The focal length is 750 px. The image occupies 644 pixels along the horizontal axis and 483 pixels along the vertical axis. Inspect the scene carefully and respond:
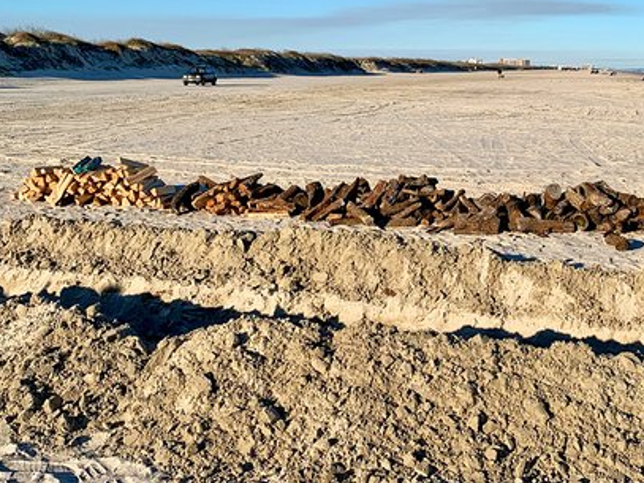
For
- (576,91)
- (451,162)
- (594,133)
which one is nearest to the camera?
(451,162)

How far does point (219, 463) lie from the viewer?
14.0 feet

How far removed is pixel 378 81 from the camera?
5996 cm

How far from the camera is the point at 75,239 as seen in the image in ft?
27.0

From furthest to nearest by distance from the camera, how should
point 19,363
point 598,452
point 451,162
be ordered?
point 451,162
point 19,363
point 598,452

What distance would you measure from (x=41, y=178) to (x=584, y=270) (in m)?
8.18

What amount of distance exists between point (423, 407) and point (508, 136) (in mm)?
15655

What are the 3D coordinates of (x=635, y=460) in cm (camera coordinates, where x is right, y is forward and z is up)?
(174, 404, -121)

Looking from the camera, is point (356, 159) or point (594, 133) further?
point (594, 133)

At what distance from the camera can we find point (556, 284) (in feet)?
21.2

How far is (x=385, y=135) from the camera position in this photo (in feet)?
63.7

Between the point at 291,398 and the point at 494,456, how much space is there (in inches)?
50.6

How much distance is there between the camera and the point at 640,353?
5.12 meters

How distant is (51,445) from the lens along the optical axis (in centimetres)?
458

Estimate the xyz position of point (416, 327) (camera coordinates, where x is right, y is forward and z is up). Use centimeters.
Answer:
(82, 638, -73)

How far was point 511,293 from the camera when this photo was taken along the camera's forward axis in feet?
21.4

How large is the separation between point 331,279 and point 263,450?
2860 mm

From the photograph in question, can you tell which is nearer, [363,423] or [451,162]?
[363,423]

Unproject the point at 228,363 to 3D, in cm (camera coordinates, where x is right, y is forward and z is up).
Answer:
(-60, 495, -79)

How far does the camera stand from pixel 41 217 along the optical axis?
864 centimetres

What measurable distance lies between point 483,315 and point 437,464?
2.39 metres

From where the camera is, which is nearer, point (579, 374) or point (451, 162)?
point (579, 374)

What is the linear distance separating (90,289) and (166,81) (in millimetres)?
44278
